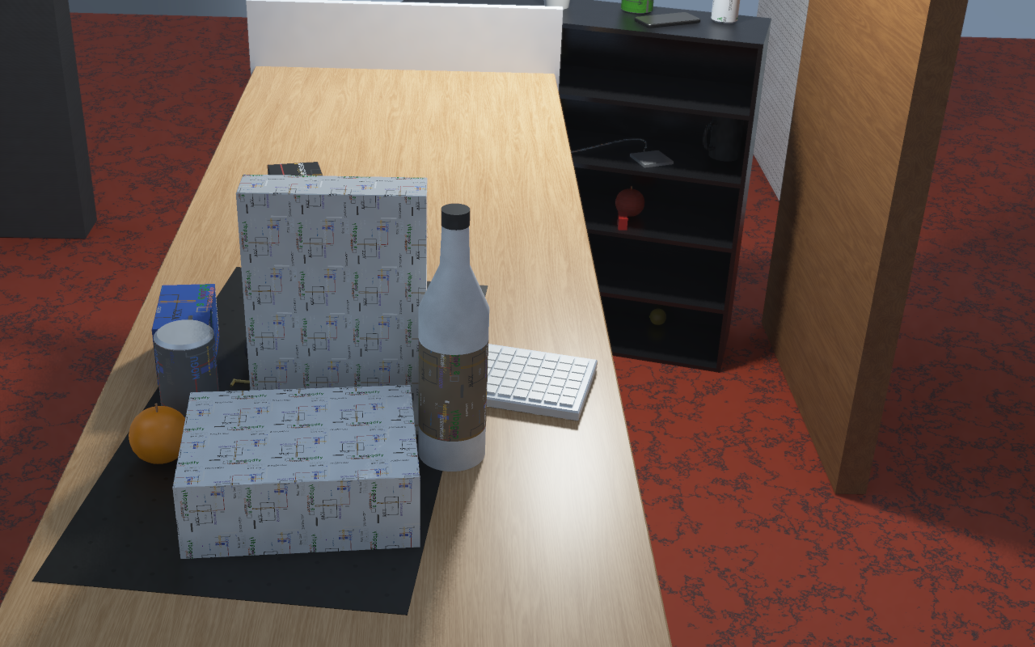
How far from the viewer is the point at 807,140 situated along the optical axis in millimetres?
2955

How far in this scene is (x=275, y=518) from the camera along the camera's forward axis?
4.124 feet

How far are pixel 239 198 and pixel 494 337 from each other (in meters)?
0.471

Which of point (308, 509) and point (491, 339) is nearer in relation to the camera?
point (308, 509)

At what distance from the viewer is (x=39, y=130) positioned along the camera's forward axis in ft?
11.494

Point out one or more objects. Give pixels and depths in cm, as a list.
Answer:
- can (185, 361): 140.3 cm
- box (297, 471): 125.3 cm

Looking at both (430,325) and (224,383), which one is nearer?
(430,325)

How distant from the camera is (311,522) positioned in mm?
1265

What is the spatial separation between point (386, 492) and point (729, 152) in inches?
76.81

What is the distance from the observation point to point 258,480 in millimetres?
1238

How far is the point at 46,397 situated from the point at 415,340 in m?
1.798

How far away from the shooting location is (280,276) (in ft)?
4.497

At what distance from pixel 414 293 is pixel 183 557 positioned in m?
0.366

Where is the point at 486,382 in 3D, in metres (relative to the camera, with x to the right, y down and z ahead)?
(-0.034, 0.064, 1.394)

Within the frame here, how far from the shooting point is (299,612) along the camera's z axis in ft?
3.958

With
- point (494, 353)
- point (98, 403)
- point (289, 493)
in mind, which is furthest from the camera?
point (494, 353)

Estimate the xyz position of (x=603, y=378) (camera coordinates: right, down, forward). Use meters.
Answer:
(0.109, 0.069, 1.608)

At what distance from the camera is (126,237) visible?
12.105 ft
